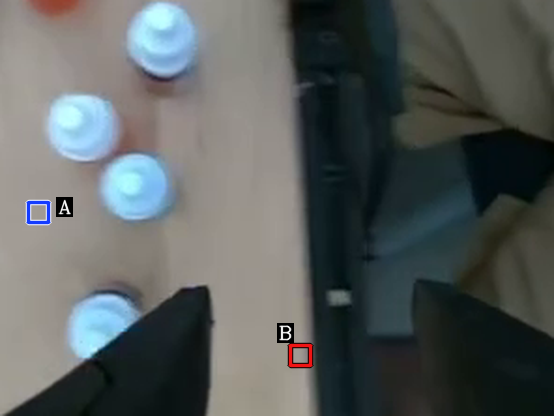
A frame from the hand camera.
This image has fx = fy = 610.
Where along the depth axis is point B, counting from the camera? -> 7.9 in
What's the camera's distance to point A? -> 7.3 in
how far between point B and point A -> 3.7 in
